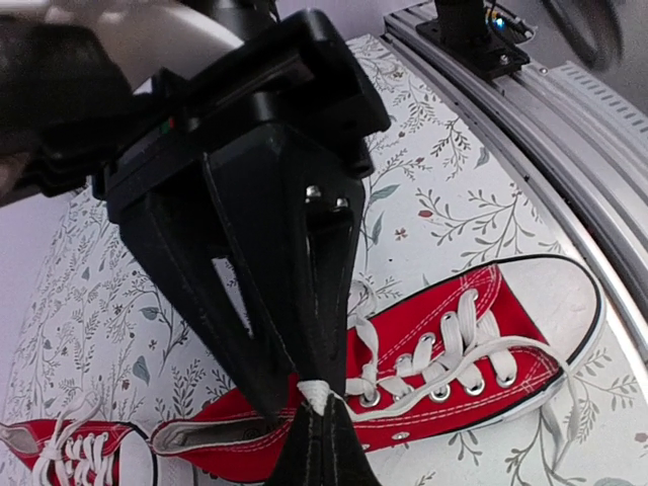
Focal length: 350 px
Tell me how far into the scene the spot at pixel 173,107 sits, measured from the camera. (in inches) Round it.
3 in
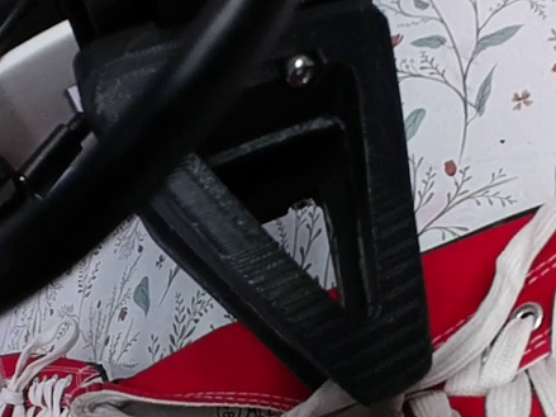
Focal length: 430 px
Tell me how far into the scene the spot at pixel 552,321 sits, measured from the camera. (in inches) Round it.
3 in
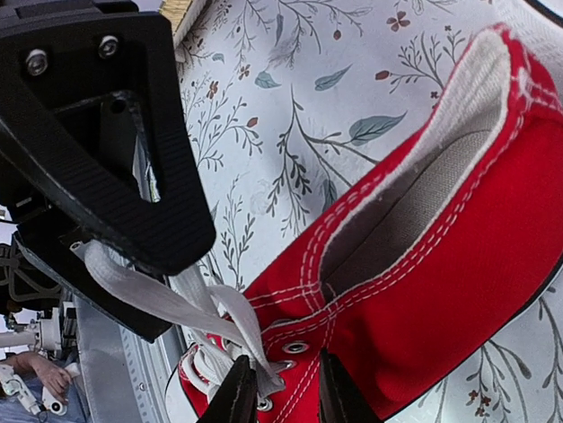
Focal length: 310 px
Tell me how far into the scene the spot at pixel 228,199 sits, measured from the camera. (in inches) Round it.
8 in
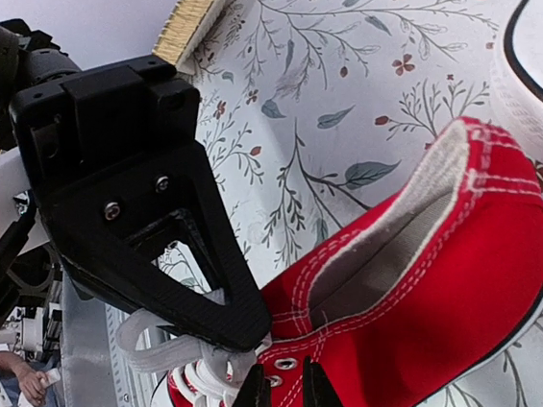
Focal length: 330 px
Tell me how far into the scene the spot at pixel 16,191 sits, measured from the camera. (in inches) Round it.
4 in
